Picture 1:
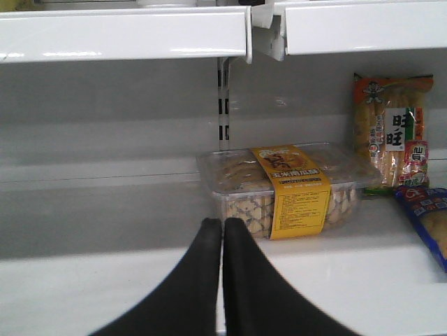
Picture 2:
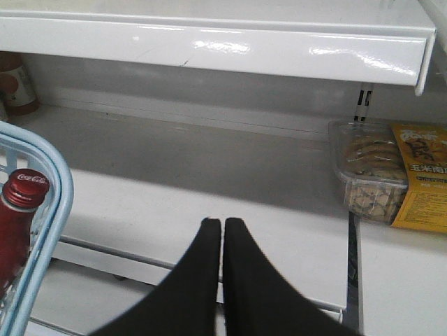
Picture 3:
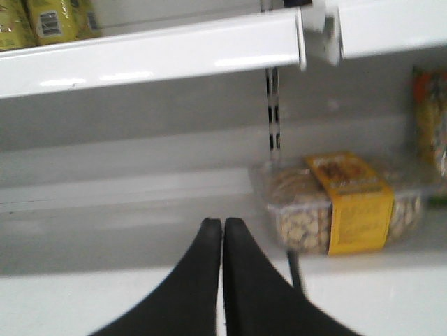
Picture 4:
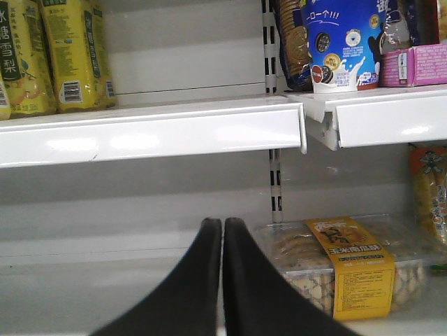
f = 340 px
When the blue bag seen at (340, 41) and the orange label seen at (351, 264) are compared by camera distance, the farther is the orange label.
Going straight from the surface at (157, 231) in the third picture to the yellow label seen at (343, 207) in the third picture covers 303 mm.
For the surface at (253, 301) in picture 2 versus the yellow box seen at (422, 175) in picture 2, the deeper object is the yellow box seen at (422, 175) in picture 2.
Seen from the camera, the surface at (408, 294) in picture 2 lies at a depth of 398 mm.
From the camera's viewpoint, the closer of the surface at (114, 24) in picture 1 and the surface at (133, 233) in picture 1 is the surface at (114, 24) in picture 1.
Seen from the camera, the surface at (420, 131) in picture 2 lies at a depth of 513 mm.
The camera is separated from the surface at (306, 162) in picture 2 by 612 mm.
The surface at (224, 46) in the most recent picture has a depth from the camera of 593 mm.
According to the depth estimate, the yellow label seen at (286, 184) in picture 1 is 442 mm from the camera.
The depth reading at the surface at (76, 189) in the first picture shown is 649 mm.
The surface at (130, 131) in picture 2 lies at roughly 724 mm from the camera.
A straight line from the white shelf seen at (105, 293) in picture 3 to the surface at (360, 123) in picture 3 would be 484 mm long.
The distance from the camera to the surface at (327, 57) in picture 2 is 233 mm.
